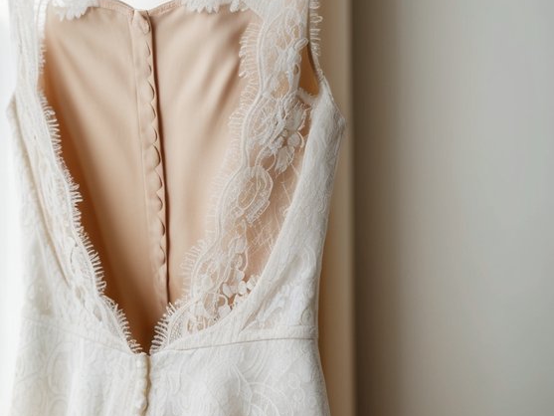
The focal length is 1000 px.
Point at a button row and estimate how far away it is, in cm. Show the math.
Pixel: (151, 151)
Endpoints: (139, 11), (163, 306)
Apparent span = √((163 - 139)² + (306 - 11)²) = 296 px
Actual span ≈ 31.0 cm
Depth = focal length · actual span / apparent span = 1000 · 31.0 / 296 = 104.7 cm
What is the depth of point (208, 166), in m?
1.028
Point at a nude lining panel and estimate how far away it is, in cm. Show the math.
Pixel: (143, 136)
Endpoints: (143, 11), (145, 347)
Apparent span = √((145 - 143)² + (347 - 11)²) = 336 px
Actual span ≈ 35.5 cm
Depth = focal length · actual span / apparent span = 1000 · 35.5 / 336 = 105.7 cm
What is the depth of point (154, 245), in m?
1.057
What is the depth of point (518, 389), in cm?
141.2
